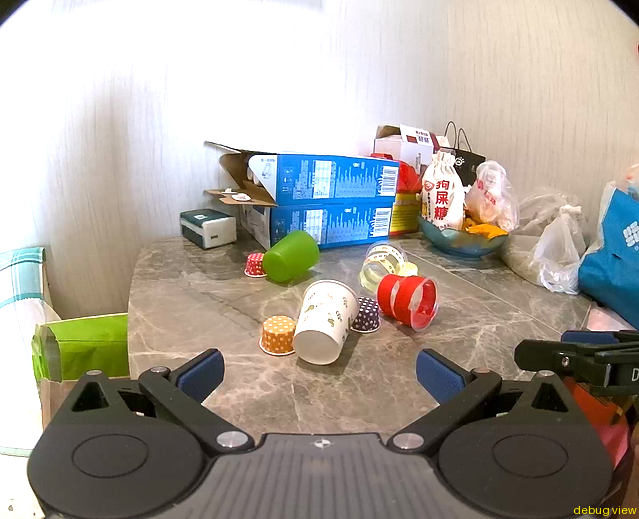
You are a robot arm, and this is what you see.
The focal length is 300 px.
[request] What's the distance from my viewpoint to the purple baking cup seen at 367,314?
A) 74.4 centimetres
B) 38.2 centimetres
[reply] B
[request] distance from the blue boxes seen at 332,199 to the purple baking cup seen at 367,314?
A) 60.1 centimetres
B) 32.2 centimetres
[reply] B
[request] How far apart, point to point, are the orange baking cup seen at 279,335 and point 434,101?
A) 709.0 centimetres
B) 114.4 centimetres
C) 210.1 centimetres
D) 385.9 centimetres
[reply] B
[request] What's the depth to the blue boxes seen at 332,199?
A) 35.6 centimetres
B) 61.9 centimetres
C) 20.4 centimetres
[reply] B
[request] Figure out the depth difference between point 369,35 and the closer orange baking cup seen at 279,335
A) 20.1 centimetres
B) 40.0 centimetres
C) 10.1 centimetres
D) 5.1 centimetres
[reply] B
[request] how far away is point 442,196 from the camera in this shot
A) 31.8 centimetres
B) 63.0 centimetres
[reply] B
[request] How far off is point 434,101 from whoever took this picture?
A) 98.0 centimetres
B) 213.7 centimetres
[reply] A
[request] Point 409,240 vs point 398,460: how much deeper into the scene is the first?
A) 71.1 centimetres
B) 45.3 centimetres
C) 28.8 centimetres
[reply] A
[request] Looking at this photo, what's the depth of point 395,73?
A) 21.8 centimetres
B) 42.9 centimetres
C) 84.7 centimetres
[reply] C
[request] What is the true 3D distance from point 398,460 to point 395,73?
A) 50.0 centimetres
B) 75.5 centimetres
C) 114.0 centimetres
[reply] C
